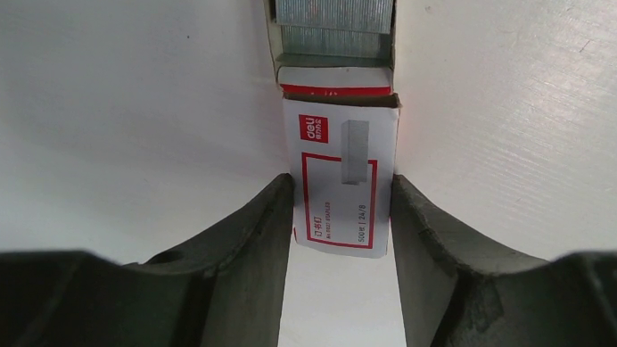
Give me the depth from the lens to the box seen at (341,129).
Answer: 12.5 centimeters
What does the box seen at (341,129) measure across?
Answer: 3.5 centimeters
